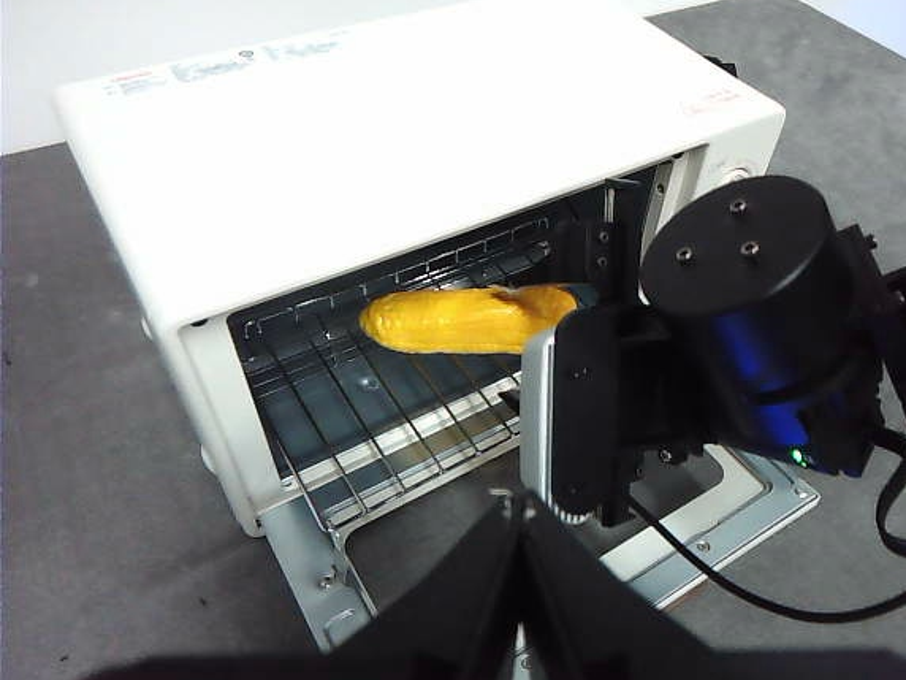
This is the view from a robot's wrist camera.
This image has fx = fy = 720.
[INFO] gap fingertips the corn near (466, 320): 27.7 cm
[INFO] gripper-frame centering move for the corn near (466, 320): 3.0 cm left, 4.2 cm down
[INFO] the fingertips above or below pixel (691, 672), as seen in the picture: above
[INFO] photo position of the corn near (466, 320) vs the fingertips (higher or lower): higher
